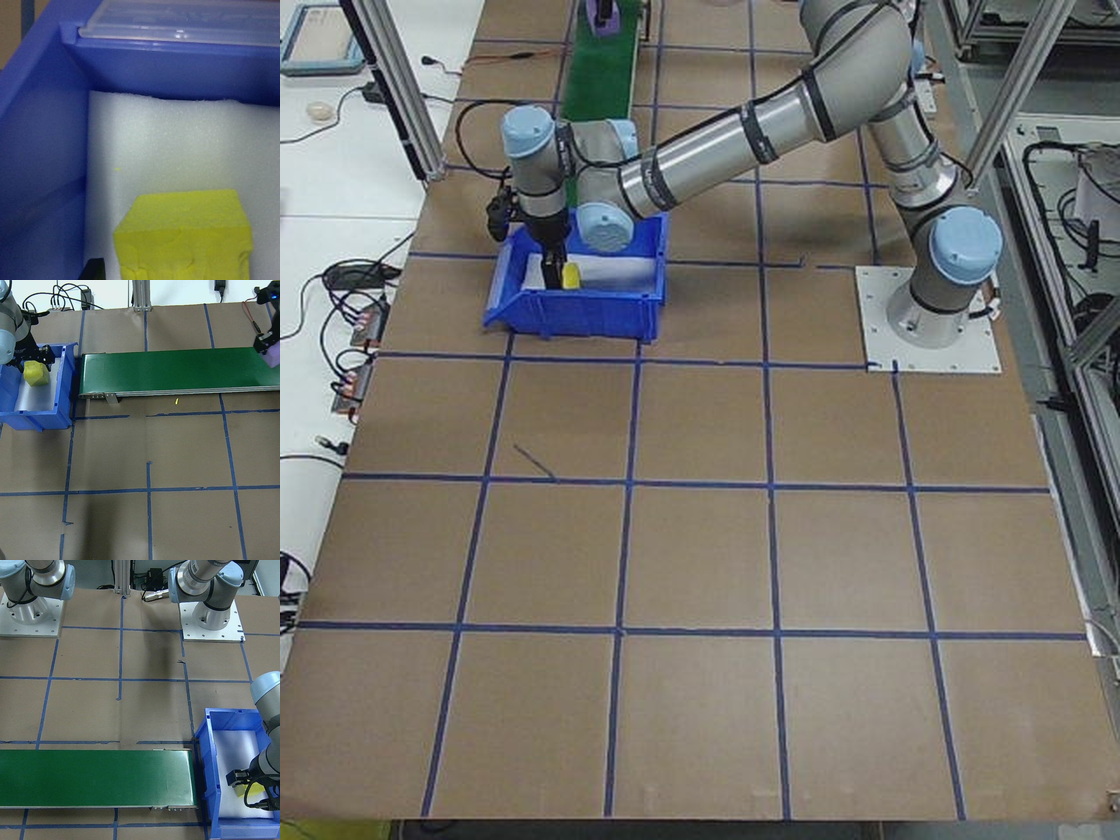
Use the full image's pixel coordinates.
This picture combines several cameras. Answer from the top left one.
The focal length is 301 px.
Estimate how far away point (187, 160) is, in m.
0.181
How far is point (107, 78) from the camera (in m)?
0.176
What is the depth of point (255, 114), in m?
0.176
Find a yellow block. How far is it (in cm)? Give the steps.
Location: (183, 254)
Edges: (115, 250), (252, 250)
Size in pixels = 252 - 115 = 137 px
Physical size ≈ 5.9 cm
Depth = focal length * physical size / size in pixels = 301 * 5.9 / 137 = 13.0 cm
